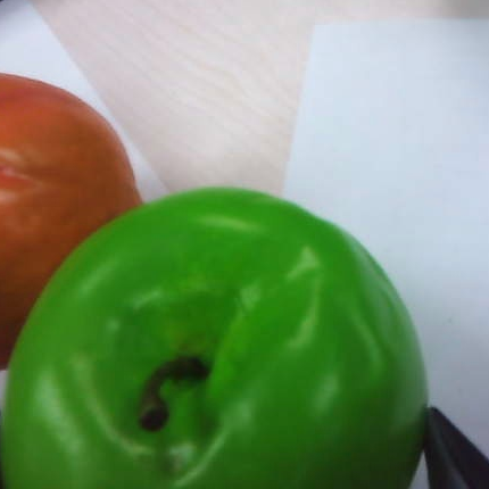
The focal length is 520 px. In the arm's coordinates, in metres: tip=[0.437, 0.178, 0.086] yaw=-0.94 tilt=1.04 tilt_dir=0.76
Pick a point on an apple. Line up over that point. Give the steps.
Apple: pixel (215, 341)
Going straight down, the gripper lands at: (218, 415)
Gap right in the picture: about 0.005 m
Gap up in the picture: about 0.009 m
Picture right, in the arm's axes = (cos(yaw), sin(yaw)) = (cos(-0.94), sin(-0.94)) = (0.590, -0.808)
Picture up, in the arm's axes = (-sin(yaw), cos(yaw)) = (0.808, 0.590)
Move = gap right * picture right + gap up * picture up = 0.005 * (0.590, -0.808) + 0.009 * (0.808, 0.590) = (0.010, 0.001) m
Target = tip + move = (0.437, 0.178) + (0.010, 0.001) = (0.447, 0.179) m
Distance to move = sqrt(0.010^2 + 0.001^2) = 0.010 m
Lined up before the move (within 0.02 m)? 0.010 < 0.02, so yes
